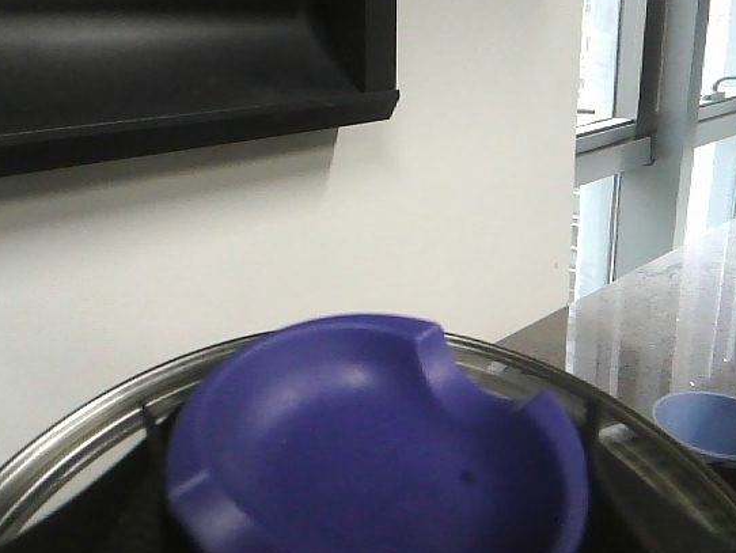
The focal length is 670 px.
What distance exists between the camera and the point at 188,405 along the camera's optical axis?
4.19 inches

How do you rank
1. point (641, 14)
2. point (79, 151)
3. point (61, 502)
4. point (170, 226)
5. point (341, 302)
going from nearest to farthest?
point (61, 502), point (79, 151), point (170, 226), point (341, 302), point (641, 14)

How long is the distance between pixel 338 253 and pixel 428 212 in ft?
0.391

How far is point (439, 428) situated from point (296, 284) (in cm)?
49.2

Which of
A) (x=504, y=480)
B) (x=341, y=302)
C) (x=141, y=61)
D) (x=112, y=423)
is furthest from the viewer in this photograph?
(x=341, y=302)

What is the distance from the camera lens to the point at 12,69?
0.378 meters

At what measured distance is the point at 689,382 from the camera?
0.720m

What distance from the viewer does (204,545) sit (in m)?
0.085

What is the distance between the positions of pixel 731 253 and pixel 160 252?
2.972 feet

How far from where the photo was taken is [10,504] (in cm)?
15.4

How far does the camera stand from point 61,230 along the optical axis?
45.7 cm

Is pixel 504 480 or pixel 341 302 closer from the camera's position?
pixel 504 480

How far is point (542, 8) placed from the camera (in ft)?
2.378

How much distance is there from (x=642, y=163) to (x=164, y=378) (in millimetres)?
1567

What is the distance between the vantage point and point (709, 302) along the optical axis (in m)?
0.894

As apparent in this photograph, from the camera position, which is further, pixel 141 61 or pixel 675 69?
pixel 675 69

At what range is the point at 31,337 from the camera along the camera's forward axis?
0.460 metres

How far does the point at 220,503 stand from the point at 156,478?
0.050 feet

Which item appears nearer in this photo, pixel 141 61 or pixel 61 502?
pixel 61 502

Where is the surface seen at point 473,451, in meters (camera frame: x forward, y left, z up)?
(0.108, -0.017, -0.028)

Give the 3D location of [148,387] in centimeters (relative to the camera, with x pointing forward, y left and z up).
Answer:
(18.1, 5.9, -3.0)

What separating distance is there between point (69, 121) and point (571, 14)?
23.14 inches

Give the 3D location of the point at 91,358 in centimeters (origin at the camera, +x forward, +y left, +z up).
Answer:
(49.1, 20.0, -5.9)
